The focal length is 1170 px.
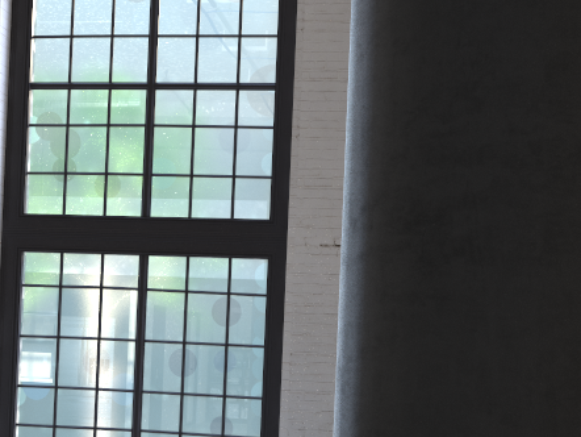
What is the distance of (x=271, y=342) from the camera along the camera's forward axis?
9.40m

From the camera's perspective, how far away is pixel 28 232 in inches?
384

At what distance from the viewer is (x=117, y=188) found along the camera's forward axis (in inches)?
385

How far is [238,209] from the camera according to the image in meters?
9.62

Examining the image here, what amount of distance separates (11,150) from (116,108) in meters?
0.96

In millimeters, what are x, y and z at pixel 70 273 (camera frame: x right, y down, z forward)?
(-1855, 458, 9745)

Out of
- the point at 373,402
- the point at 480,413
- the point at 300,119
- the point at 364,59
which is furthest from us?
the point at 300,119

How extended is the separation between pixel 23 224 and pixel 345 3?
3208 mm

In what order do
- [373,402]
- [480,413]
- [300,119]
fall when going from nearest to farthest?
[480,413] → [373,402] → [300,119]

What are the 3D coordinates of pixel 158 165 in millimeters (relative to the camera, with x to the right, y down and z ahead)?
(-1102, -439, 9748)

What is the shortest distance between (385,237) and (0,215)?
338 inches

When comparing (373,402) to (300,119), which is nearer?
(373,402)

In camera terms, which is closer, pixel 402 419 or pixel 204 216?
pixel 402 419

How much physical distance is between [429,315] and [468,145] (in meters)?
0.22

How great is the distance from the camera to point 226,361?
373 inches

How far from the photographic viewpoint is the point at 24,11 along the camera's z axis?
9983 millimetres

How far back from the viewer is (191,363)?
31.2 ft

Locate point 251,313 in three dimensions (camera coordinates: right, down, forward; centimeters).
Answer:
(-32, 78, 951)

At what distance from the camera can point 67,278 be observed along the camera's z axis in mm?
9738

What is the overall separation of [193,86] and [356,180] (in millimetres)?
8217

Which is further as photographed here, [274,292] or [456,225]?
[274,292]

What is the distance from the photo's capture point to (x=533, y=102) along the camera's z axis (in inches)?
58.7

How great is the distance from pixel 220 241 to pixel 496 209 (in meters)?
8.10
